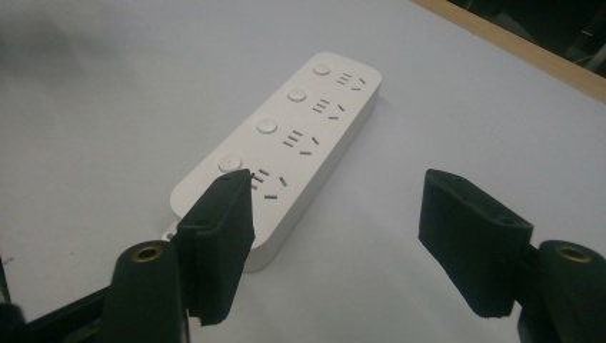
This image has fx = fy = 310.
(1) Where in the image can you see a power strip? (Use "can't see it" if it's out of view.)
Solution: (x=286, y=143)
